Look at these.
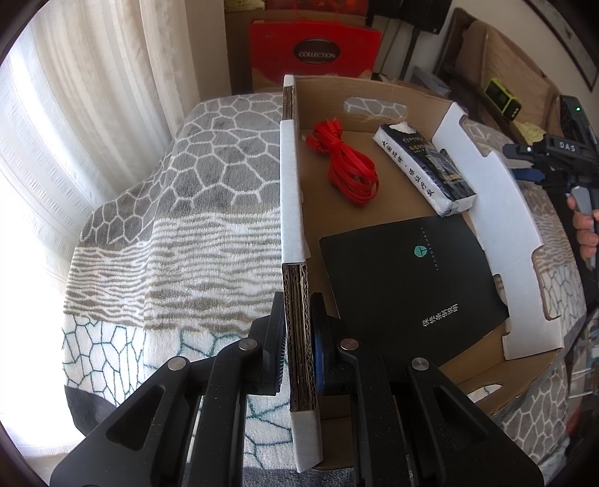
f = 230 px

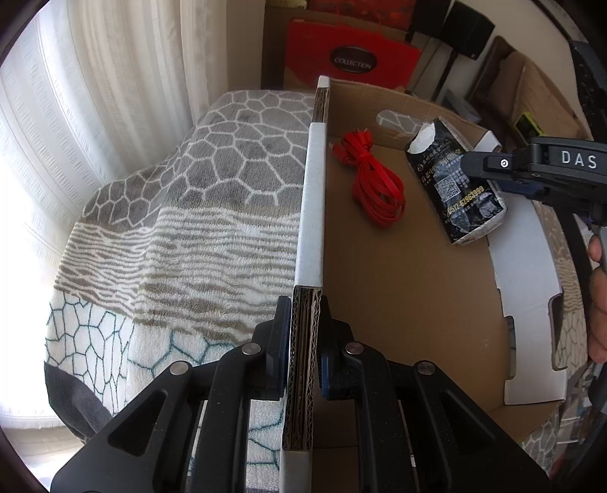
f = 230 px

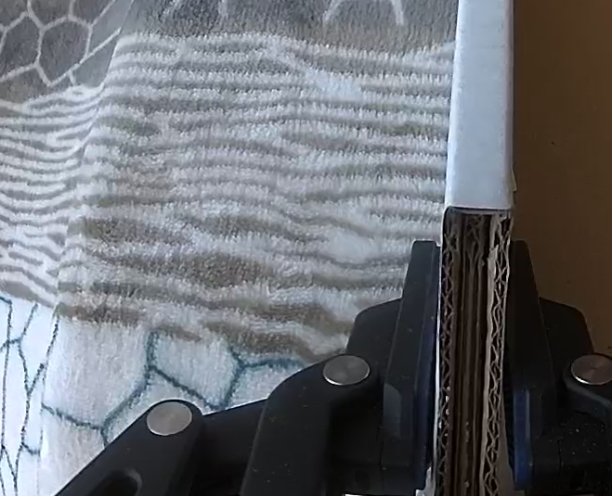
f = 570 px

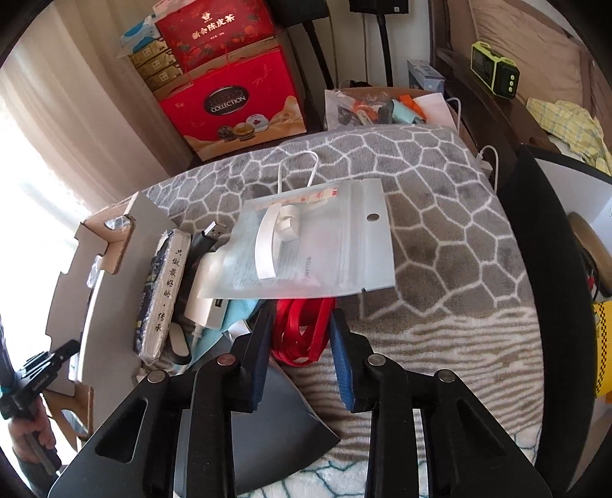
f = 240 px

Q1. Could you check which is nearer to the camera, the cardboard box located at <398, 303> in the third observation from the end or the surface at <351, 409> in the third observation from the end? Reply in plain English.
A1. The surface at <351, 409> in the third observation from the end.

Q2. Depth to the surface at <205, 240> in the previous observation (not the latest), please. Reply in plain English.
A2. Looks like 144 millimetres.

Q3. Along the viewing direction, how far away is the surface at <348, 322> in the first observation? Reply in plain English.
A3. I'd say 122 millimetres.

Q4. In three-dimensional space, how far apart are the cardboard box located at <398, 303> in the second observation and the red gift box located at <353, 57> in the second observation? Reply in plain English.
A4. Roughly 554 millimetres.

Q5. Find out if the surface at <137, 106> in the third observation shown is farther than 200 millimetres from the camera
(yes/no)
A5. no

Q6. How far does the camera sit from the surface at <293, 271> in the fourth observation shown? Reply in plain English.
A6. About 129 millimetres from the camera.

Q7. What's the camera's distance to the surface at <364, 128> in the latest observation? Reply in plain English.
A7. Around 240 millimetres.

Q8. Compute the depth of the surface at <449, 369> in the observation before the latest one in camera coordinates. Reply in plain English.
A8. The camera is 77 millimetres from the surface at <449, 369> in the observation before the latest one.

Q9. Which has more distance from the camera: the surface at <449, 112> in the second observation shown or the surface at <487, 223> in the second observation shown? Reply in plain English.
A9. That would be the surface at <449, 112> in the second observation shown.

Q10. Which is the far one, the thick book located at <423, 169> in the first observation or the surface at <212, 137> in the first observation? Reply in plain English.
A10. The surface at <212, 137> in the first observation, it's more distant.

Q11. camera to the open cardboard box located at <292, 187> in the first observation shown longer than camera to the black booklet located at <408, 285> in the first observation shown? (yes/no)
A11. no

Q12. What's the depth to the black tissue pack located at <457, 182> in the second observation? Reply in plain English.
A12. It's about 144 millimetres away.

